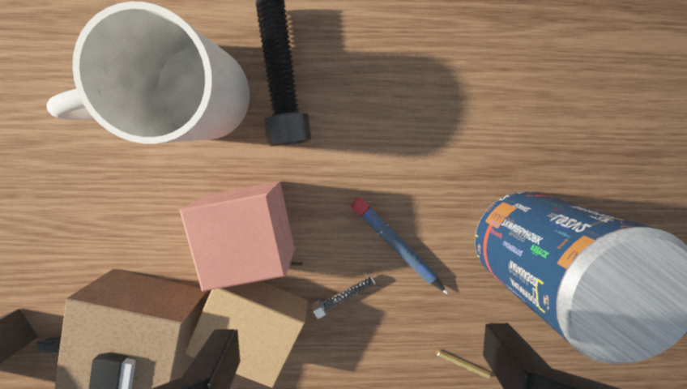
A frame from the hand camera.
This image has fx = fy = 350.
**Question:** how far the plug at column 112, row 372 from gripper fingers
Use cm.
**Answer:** About 18.2 centimeters.

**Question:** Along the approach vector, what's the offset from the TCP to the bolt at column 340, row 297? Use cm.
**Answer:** Around 11.8 centimeters to go.

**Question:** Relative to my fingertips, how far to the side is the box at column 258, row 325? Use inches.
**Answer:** Approximately 2.6 inches to the left.

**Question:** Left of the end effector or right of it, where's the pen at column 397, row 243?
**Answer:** It's right for the pen at column 397, row 243.

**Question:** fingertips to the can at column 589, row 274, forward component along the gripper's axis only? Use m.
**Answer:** Roughly 0.022 meters.

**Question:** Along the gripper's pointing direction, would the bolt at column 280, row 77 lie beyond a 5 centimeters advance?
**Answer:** yep

